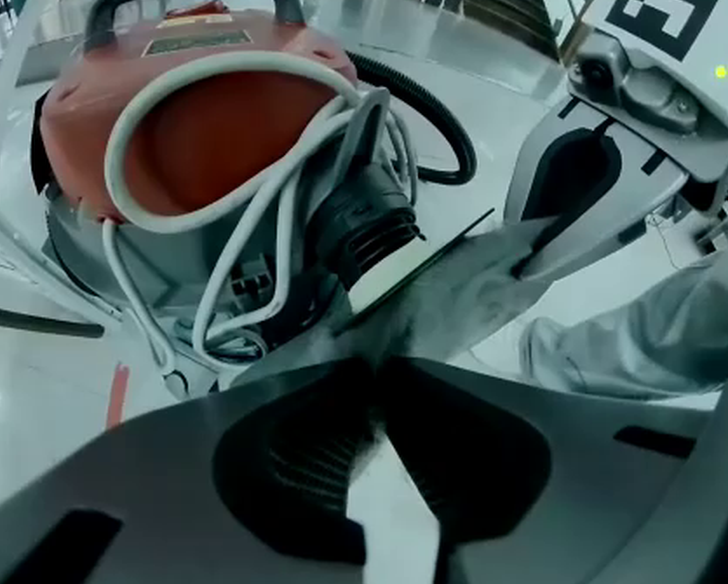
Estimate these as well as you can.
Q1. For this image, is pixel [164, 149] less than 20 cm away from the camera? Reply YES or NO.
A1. YES

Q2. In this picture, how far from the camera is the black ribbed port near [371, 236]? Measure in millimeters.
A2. Roughly 121 mm.

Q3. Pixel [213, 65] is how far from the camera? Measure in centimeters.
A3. Its depth is about 6.0 cm.

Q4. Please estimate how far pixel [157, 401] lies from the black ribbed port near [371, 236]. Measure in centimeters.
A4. Roughly 46.2 cm in a straight line.

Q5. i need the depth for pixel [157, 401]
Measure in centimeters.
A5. It's 36.2 cm away.

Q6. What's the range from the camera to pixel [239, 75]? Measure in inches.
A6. Depth: 2.8 in.

